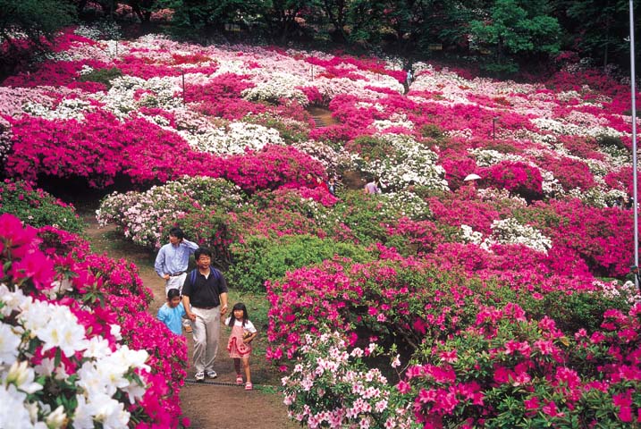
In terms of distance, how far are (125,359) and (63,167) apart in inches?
423

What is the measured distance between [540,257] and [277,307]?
19.7 ft

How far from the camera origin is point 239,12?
33.3 meters

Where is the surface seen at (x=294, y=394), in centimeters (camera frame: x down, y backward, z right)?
(145, -469, -21)

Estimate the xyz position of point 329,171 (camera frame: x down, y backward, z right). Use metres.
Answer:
(-1.11, -14.98, 0.23)

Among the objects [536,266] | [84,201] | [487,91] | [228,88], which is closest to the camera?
[536,266]

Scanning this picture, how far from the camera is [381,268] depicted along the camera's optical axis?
6961 mm

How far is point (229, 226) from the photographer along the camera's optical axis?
9594 mm

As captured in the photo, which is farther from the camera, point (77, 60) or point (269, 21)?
point (269, 21)

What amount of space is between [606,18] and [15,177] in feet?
110

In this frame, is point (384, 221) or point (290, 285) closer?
point (290, 285)

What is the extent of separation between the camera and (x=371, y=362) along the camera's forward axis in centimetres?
718

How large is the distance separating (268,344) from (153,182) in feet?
21.6

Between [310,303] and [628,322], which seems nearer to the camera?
[628,322]

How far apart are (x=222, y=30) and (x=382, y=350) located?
31.6 m

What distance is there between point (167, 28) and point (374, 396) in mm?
30298

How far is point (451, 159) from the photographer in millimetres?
15977

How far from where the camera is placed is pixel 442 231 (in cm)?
1126

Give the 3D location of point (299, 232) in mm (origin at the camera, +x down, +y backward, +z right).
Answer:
(318, -10133, -372)

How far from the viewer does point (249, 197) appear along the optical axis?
41.1 ft

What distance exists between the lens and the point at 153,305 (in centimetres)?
823

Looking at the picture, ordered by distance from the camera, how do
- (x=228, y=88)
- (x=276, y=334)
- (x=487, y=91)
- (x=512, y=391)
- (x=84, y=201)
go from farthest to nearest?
(x=487, y=91) → (x=228, y=88) → (x=84, y=201) → (x=276, y=334) → (x=512, y=391)

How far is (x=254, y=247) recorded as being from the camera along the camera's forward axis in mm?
9148
